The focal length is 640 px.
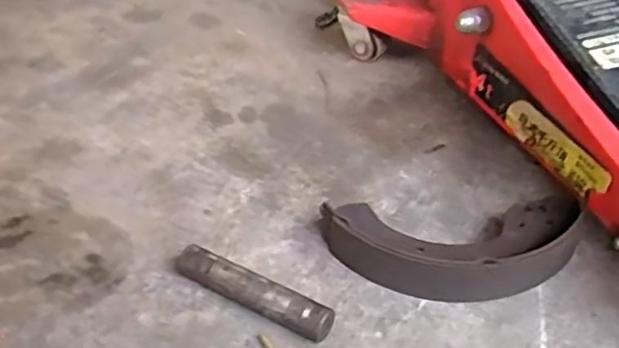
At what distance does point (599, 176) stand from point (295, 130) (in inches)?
11.01

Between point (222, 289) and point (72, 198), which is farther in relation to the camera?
point (72, 198)

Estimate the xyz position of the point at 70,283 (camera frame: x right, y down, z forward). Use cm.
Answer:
(-18.4, 8.4, 49.5)

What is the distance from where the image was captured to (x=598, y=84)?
51.4 centimetres

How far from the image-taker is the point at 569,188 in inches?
21.28

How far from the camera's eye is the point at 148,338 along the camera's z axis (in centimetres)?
45.7

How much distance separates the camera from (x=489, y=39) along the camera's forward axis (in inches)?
23.48

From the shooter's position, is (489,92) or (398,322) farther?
(489,92)

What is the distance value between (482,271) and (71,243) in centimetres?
32.5

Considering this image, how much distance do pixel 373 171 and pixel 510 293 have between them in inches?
6.76

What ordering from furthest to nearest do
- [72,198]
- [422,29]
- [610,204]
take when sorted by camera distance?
[422,29], [72,198], [610,204]

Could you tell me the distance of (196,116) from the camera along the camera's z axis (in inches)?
25.95

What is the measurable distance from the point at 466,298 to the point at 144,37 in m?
0.522

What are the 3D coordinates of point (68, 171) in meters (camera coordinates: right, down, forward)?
(-0.223, -0.002, 0.595)

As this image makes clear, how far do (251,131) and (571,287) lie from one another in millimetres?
325

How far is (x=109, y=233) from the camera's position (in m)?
0.538

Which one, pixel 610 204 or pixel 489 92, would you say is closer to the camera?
pixel 610 204

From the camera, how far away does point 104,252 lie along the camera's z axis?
52.1 centimetres

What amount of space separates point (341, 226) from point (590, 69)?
0.242 metres

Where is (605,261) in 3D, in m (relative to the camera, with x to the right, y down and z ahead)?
(0.229, 0.067, 0.498)

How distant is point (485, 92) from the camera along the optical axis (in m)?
0.627

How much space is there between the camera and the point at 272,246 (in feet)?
1.706

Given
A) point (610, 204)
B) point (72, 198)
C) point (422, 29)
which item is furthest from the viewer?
point (422, 29)
